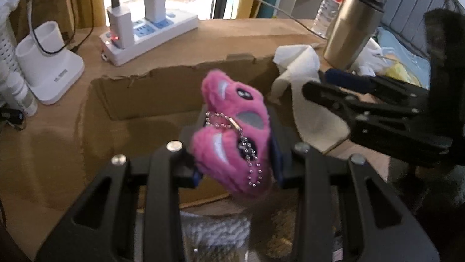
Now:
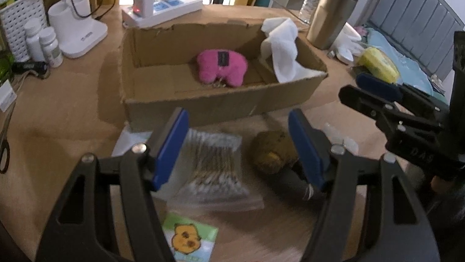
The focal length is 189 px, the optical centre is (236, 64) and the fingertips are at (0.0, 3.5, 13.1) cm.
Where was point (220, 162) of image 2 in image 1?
[222, 259]
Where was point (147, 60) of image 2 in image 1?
[126, 112]
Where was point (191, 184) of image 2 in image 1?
out of view
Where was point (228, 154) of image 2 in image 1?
[231, 250]
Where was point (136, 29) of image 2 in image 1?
[104, 78]
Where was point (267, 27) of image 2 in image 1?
[281, 58]
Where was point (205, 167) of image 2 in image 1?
out of view
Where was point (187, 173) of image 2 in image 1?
out of view
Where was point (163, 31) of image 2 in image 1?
[138, 80]
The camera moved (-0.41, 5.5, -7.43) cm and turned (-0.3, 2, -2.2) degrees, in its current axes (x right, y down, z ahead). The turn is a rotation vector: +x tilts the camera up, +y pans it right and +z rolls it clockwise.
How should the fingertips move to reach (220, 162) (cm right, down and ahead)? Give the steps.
Match in image 1: (222, 259)
Lens distortion: too large to triangulate
Estimated depth ≈ 15.4 cm
Right of the camera ≈ -1.4 cm
Down from the camera ≈ 8.8 cm
Offset = (right, down, depth) - fingertips = (-1.4, 8.8, 15.4) - (0.0, 3.5, 13.1) = (-1.4, 5.3, 2.3) cm
Between the fingers? no
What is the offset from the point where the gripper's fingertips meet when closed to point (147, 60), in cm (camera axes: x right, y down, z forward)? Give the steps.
Match in image 1: (126, 112)
Lens distortion: too large to triangulate
Estimated depth ≈ 25.4 cm
Right of the camera ≈ -12.8 cm
Down from the camera ≈ -0.6 cm
Offset = (right, down, depth) - fingertips = (-12.8, -0.6, 25.4) - (0.0, 3.5, 13.1) = (-12.8, -4.1, 12.3) cm
Between the fingers? no
